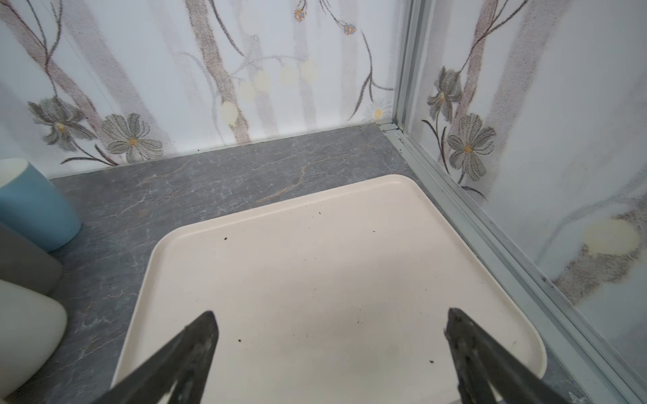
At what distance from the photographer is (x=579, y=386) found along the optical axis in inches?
7.71

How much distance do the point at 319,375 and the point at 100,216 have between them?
41.0cm

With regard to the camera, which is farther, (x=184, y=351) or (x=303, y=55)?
(x=303, y=55)

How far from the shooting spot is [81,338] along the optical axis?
0.241 m

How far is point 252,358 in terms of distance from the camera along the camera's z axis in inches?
8.57

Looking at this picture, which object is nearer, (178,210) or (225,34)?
(178,210)

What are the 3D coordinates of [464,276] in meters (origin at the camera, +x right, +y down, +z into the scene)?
(0.153, 0.089, 0.262)

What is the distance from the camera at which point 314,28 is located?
44.1 cm

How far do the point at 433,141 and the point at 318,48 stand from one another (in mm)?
301

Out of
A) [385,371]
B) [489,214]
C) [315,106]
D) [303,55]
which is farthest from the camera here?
[315,106]

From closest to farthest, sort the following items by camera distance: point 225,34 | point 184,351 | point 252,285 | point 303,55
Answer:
point 184,351, point 252,285, point 225,34, point 303,55

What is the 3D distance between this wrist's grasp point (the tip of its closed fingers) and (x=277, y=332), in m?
0.170

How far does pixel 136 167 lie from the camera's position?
453mm

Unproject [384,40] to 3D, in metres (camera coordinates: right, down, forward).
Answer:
(0.113, -0.303, 0.482)

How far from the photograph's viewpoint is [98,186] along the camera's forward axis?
41.6cm

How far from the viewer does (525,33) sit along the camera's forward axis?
27.5 cm

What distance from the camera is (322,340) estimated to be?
0.226 metres

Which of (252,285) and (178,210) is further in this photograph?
(178,210)

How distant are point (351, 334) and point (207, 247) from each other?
0.214m

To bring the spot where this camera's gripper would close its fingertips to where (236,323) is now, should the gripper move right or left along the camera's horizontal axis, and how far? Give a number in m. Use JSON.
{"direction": "left", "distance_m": 0.098}

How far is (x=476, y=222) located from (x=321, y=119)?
1.242 feet

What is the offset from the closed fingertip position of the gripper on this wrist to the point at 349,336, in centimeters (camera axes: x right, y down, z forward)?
(2.0, 8.2, 13.3)

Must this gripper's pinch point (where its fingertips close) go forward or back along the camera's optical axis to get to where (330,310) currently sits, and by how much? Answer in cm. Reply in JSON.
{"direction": "forward", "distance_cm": 15.0}

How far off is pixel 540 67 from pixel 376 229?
0.262m

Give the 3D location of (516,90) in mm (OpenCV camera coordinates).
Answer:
(241, -126, 298)

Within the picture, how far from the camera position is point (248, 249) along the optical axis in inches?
11.87

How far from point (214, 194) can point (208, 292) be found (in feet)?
0.557
